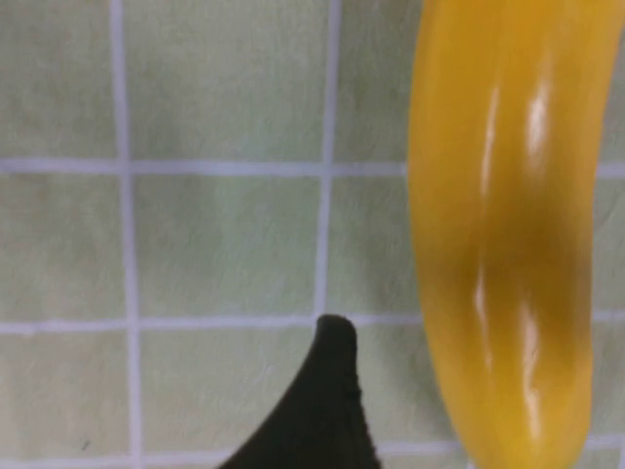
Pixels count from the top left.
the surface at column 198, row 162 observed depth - 14.7 cm
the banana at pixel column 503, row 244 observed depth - 12.1 cm
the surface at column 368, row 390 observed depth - 17.0 cm
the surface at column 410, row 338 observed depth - 16.6 cm
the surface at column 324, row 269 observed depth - 15.8 cm
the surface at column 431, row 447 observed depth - 17.7 cm
